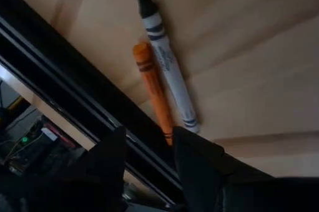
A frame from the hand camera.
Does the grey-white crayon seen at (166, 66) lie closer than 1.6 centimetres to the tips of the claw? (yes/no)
No.
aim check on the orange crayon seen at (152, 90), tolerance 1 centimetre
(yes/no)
No.
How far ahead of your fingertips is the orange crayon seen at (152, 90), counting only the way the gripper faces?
0.8 inches.
